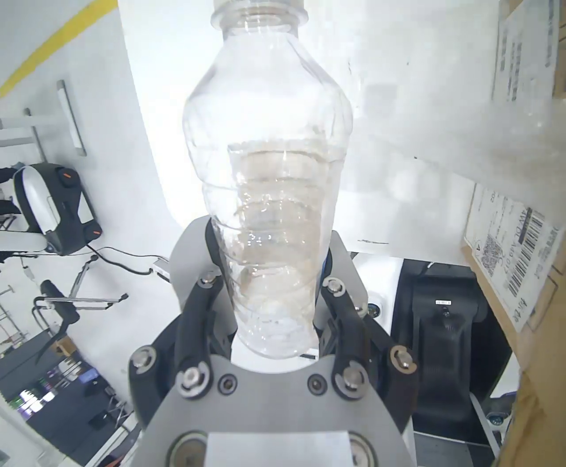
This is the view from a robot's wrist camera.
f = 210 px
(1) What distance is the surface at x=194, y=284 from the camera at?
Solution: Approx. 9.7 centimetres
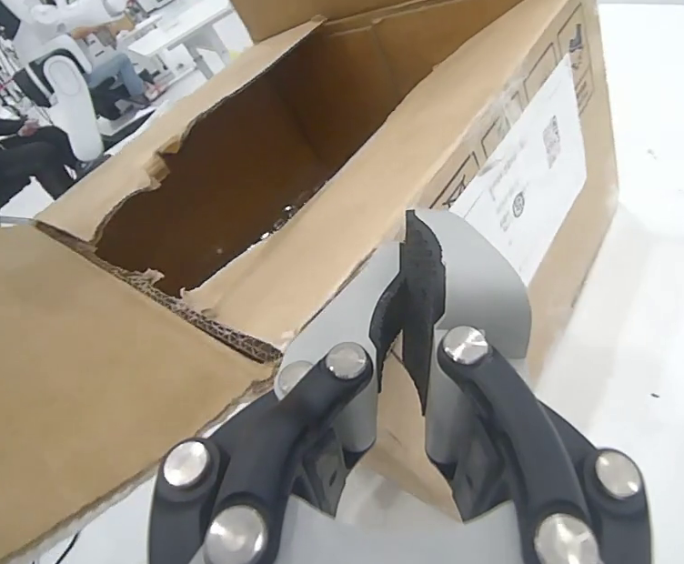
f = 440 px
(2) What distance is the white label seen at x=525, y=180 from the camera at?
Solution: Approx. 18.0 centimetres
